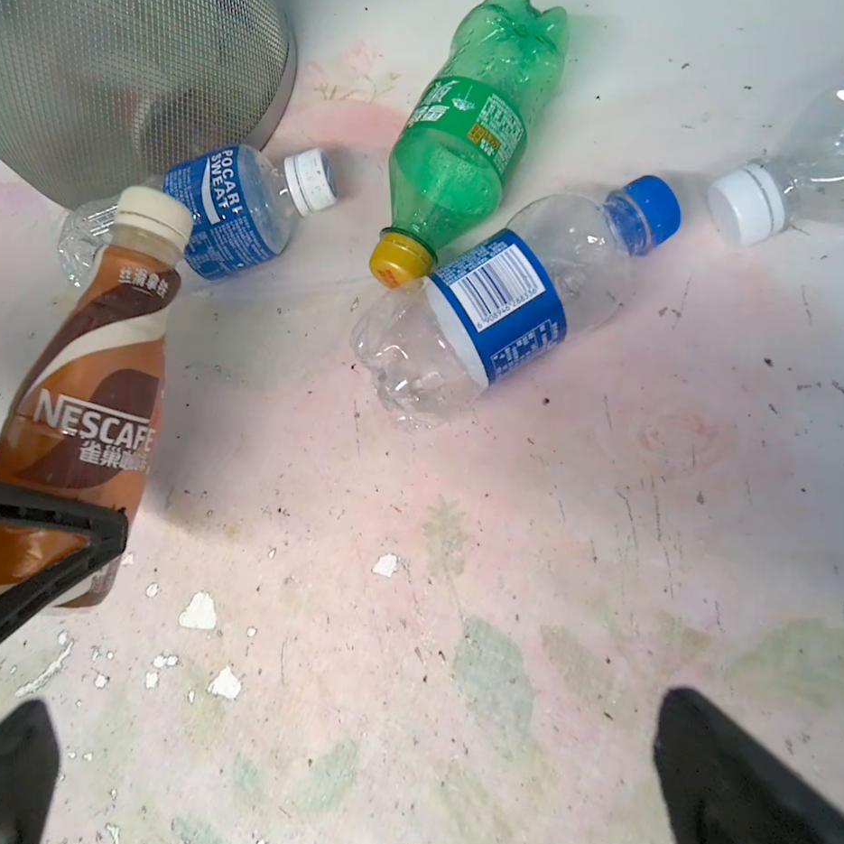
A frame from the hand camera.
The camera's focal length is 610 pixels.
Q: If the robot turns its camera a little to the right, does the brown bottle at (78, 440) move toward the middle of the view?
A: no
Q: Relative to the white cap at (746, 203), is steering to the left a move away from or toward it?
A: away from
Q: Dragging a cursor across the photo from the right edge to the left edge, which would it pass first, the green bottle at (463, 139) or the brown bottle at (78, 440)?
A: the green bottle
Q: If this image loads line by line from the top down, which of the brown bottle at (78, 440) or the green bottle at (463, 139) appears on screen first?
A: the green bottle
